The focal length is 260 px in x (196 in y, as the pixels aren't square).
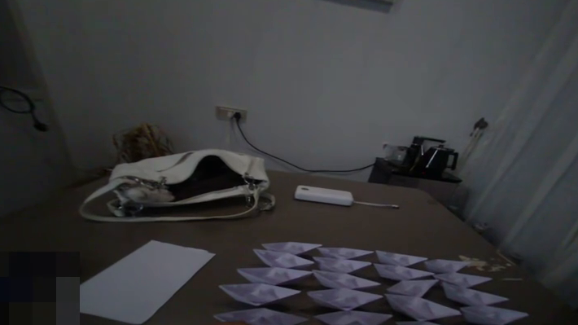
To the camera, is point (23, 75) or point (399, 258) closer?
point (399, 258)

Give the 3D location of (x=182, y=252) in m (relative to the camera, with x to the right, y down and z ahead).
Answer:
(-0.155, 0.174, 0.373)

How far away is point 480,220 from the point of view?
1.220 m

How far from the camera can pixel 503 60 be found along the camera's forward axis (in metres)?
1.366

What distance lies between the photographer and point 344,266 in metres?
0.343

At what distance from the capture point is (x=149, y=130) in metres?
1.346

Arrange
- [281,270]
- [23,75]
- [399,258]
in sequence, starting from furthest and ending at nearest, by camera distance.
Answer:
[23,75] > [399,258] > [281,270]

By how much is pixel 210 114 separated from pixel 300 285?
132.8 cm

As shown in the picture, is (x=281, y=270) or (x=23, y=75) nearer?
(x=281, y=270)

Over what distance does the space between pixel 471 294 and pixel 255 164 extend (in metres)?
0.531

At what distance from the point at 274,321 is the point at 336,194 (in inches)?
17.83

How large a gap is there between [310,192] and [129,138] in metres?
1.076

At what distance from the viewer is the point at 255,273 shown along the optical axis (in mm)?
319

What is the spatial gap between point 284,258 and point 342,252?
96mm

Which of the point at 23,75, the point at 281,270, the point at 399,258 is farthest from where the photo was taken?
the point at 23,75

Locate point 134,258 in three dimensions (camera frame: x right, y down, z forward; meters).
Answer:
(-0.205, 0.170, 0.345)

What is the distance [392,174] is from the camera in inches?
49.22

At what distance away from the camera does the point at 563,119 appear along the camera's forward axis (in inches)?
39.79

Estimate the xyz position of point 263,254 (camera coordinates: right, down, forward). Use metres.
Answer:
(-0.038, 0.177, 0.356)

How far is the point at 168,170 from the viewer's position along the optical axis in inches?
23.25

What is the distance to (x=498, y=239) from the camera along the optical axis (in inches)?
41.07

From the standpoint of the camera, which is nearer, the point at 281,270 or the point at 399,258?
the point at 281,270

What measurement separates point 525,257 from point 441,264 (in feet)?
2.981
